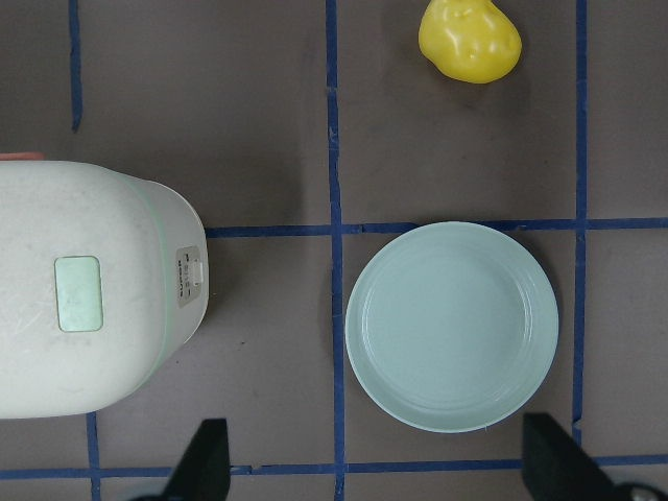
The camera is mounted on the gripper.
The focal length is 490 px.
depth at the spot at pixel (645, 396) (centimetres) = 49
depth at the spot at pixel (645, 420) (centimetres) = 49
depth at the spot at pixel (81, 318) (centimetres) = 29
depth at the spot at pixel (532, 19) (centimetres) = 46
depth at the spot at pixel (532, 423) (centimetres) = 14
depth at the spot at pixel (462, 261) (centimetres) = 47
